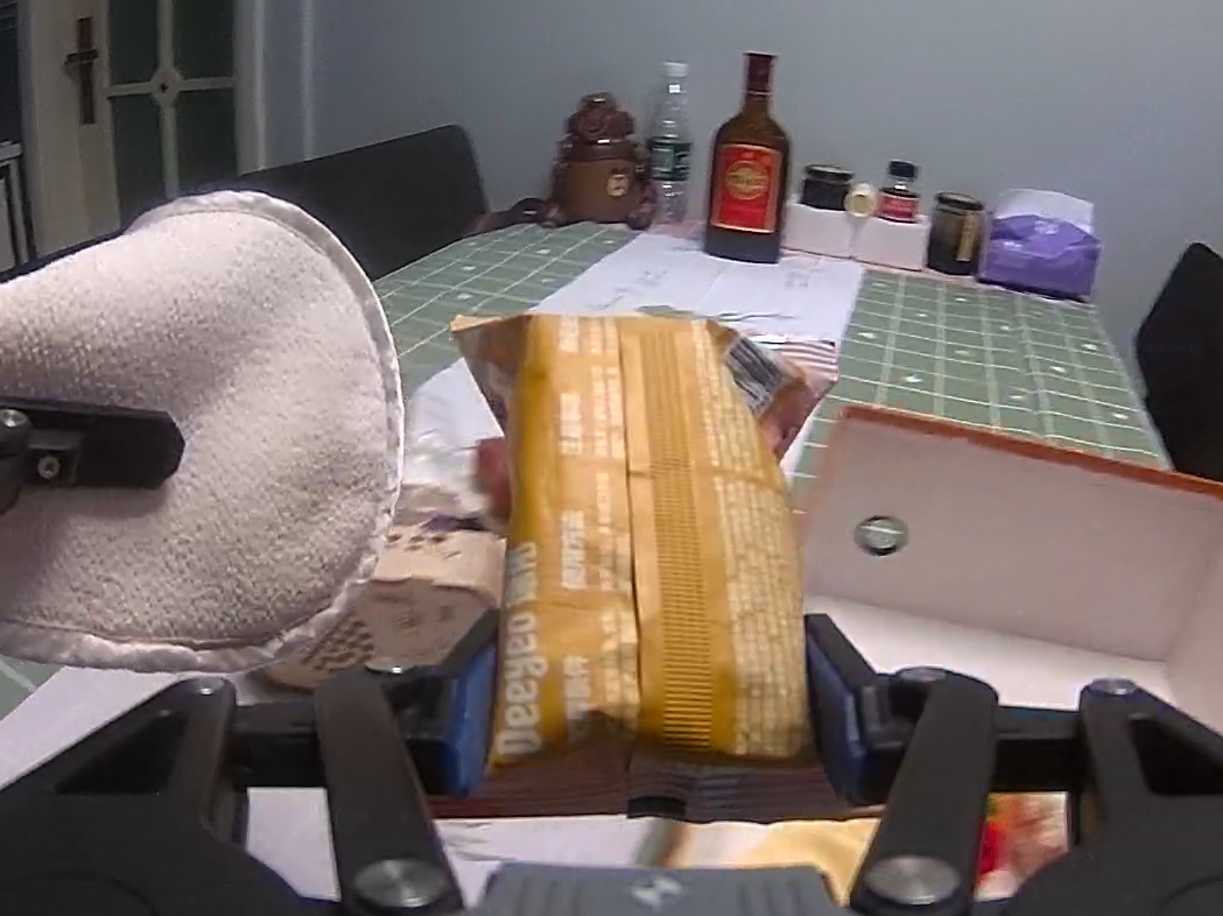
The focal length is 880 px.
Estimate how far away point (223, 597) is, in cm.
18.4
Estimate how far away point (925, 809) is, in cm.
6.9
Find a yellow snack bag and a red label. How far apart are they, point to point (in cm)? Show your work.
Yellow snack bag: at (649, 562), depth ~ 12.7 cm
Red label: at (746, 177), depth ~ 101.5 cm
Offset across the image ~ 33.2 cm
Depth offset = 101.5 - 12.7 = 88.8 cm
Total distance = sqrt(offset across the image**2 + depth offset**2) = sqrt(33.2**2 + 88.8**2) = 94.8 cm
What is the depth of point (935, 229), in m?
1.08
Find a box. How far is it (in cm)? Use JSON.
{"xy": [1045, 572], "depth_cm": 42.1}
